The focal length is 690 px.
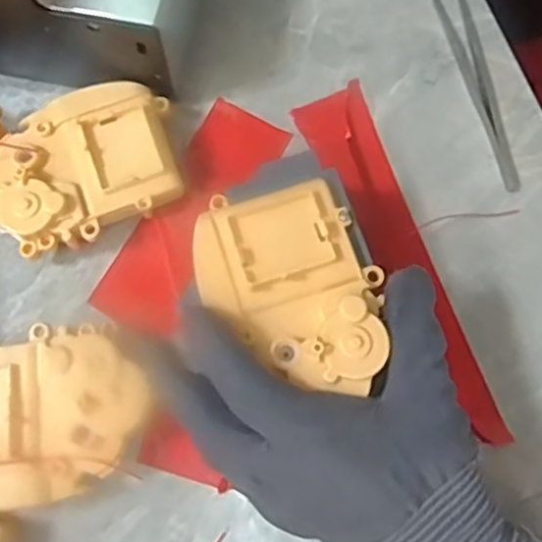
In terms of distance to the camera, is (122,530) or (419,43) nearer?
(122,530)

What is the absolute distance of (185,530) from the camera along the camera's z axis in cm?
32.8

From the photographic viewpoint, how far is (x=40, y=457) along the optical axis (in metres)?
0.304

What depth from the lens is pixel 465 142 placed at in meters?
0.369

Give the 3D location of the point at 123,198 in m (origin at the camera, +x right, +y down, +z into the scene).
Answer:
(-0.072, -0.036, 0.330)

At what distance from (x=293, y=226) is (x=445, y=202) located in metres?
0.103

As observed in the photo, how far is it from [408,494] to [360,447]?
2.4cm

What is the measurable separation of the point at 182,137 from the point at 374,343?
0.516 ft

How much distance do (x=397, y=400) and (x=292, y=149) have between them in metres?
0.149

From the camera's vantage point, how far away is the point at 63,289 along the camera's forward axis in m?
0.350

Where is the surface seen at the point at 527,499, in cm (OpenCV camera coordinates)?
(11.5, 10.0, 33.3)

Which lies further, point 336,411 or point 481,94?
point 481,94

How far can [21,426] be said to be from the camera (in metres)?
0.306

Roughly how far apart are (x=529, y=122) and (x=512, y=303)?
10.0cm

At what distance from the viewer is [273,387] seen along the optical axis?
0.278 m

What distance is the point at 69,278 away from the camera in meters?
0.352

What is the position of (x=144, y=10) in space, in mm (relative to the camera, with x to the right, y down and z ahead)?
(-57, -118, 297)

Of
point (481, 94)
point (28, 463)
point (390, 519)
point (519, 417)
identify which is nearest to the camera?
point (390, 519)

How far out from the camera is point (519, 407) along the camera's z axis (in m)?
0.343

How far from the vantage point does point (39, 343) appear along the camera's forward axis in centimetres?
31.4

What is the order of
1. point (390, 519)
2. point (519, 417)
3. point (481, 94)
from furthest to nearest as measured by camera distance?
point (481, 94) → point (519, 417) → point (390, 519)

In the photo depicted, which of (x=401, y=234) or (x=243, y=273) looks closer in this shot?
(x=243, y=273)

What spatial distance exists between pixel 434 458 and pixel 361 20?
0.243m
